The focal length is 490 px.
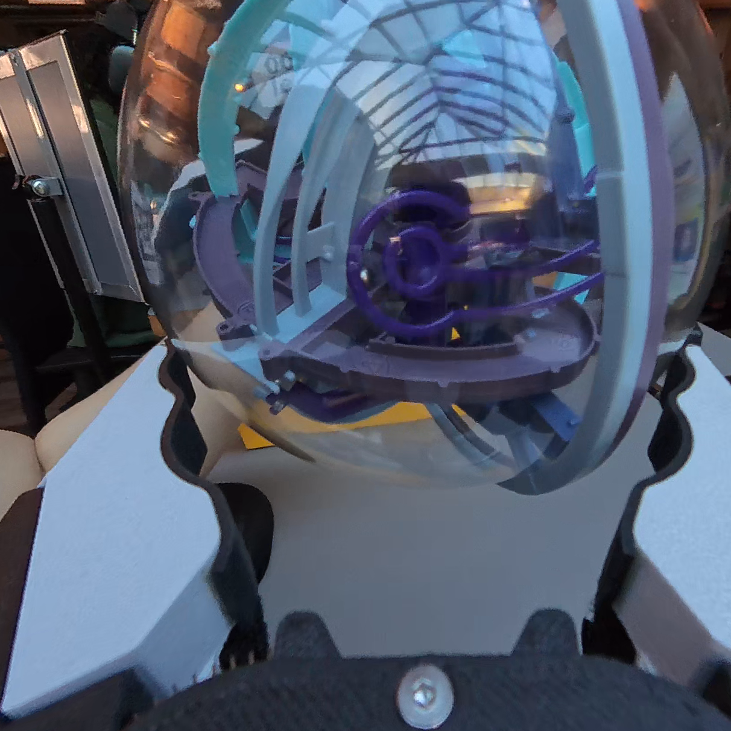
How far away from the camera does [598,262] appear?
0.256 ft

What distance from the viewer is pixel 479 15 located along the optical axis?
0.080 metres

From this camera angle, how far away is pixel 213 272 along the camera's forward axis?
0.109m

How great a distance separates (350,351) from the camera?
0.097 metres

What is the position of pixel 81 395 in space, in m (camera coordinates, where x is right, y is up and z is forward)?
(-0.602, -0.063, 1.167)

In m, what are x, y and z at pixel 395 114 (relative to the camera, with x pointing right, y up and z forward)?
(0.006, 0.046, 0.087)

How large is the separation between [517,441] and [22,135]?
850 millimetres

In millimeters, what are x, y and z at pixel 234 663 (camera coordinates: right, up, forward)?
(-71, -172, 299)

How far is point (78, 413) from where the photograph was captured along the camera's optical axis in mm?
368

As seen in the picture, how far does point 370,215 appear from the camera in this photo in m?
0.092

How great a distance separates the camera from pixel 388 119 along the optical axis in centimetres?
8.8

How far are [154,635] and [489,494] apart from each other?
1.195 ft

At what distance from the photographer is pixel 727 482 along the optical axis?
72 mm

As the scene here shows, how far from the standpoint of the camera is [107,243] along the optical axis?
69.4cm
